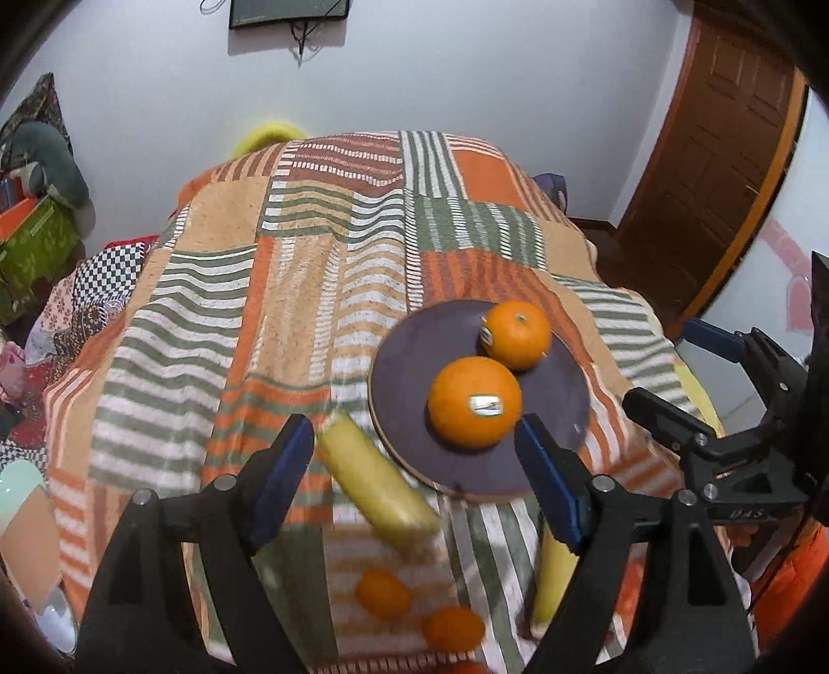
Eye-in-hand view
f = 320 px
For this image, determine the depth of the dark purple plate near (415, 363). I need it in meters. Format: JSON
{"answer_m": 0.271}
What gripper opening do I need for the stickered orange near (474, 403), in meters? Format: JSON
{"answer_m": 0.067}
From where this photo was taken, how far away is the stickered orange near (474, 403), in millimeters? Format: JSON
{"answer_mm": 209}
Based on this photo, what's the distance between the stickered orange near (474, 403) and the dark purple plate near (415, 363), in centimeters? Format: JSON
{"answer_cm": 7.7}
